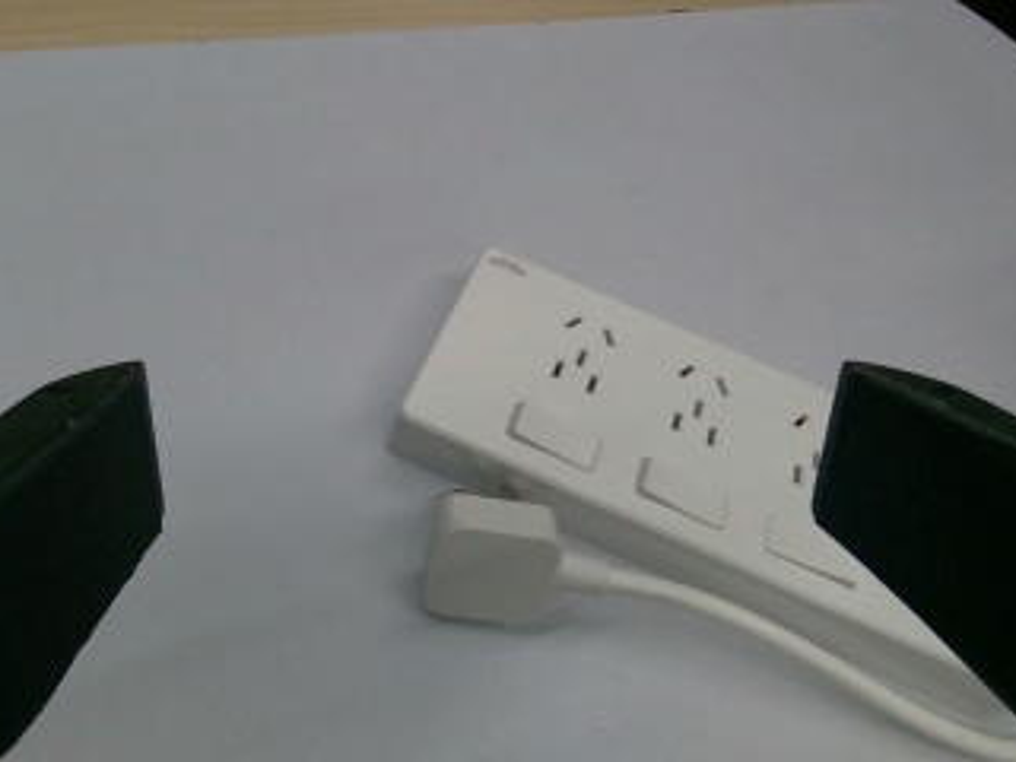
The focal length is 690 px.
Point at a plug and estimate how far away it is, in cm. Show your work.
Pixel: (500, 563)
Opposite edges: (428, 551), (607, 577)
Size in pixels = sqrt((607 - 428)**2 + (577 - 551)**2) = 181 px
Actual size ~ 5.3 cm
Depth = focal length * actual size / size in pixels = 690 * 5.3 / 181 = 20.2 cm
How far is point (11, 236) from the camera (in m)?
0.252
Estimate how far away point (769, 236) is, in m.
0.335
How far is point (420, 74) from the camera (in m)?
0.352
